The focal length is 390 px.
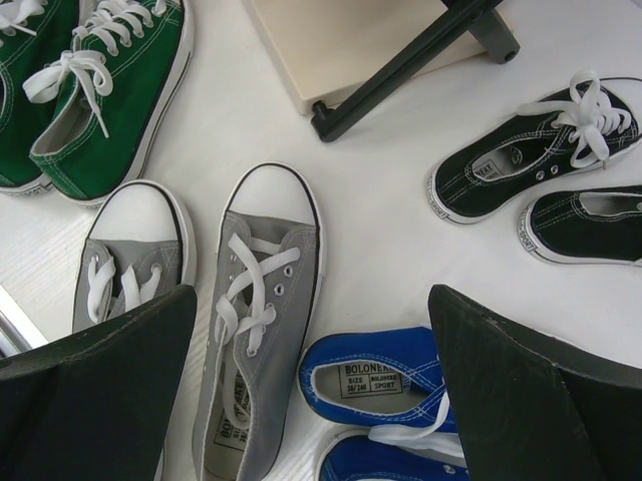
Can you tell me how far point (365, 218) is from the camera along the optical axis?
36.2 cm

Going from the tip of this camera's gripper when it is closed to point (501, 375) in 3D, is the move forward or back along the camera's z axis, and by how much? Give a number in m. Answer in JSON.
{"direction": "back", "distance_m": 0.055}

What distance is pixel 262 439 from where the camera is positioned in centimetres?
25.6

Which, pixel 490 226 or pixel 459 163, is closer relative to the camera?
pixel 459 163

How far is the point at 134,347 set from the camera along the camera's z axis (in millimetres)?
100

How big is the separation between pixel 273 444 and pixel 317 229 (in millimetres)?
162

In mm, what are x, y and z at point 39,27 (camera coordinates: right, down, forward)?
(-237, -182, 328)

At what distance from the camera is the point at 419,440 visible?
9.94 inches

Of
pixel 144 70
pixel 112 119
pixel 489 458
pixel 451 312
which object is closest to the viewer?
pixel 489 458

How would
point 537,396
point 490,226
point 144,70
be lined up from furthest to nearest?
point 490,226 > point 144,70 > point 537,396

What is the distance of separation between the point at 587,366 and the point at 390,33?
0.391 metres

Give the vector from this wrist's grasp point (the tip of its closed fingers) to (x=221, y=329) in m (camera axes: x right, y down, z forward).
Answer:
(-0.060, 0.034, 0.101)

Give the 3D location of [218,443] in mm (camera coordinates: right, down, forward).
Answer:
(-67, 130, 254)

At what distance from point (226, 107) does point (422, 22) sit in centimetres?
21.8

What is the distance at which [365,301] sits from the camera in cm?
34.1

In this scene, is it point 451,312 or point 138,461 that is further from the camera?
point 451,312

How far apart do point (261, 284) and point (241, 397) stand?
0.246 ft

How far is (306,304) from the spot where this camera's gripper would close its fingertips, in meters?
0.158

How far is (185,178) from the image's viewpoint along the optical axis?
1.178 feet

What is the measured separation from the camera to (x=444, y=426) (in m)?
0.251

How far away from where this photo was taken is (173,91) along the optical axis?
14.63 inches

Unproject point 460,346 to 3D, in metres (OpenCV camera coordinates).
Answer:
(0.043, 0.031, 0.119)

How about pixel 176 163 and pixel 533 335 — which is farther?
pixel 176 163

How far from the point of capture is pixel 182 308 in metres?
0.135

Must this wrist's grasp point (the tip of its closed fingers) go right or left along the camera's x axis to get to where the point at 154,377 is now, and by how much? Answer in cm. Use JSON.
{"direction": "left", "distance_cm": 4.4}

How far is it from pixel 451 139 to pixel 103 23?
327mm

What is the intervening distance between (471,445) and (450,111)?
360mm
